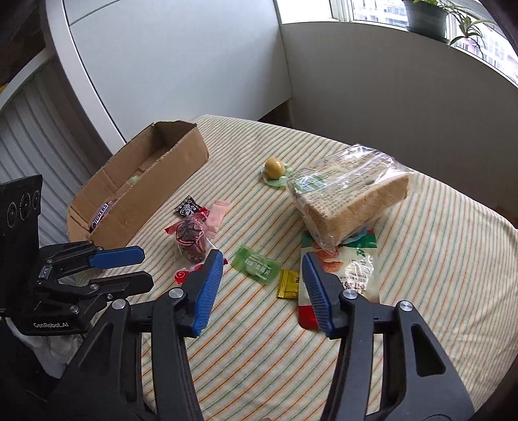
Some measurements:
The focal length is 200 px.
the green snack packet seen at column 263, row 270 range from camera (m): 0.178
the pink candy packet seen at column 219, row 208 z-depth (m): 0.237
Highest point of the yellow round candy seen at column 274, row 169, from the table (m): 0.017
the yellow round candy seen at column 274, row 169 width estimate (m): 0.026
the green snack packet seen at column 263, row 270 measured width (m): 0.024
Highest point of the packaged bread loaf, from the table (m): 0.056
